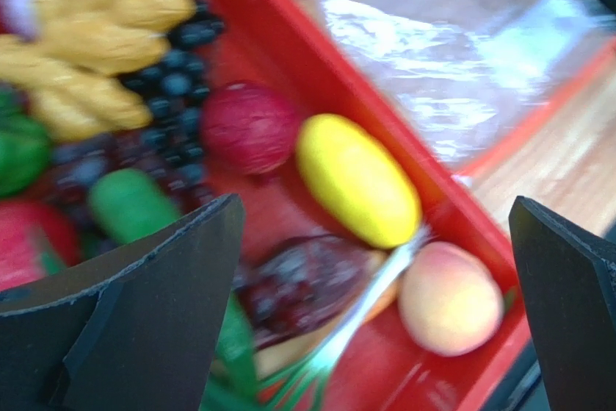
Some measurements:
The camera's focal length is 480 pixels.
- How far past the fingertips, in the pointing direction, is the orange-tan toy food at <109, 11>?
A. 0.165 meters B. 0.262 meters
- A
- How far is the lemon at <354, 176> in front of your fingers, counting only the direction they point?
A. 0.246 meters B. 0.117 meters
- B
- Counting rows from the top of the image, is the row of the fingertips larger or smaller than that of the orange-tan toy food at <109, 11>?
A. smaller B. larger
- B
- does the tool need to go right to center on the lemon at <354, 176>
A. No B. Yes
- A
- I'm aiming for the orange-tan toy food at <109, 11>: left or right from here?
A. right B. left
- B
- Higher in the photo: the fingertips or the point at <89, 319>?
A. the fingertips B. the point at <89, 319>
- A
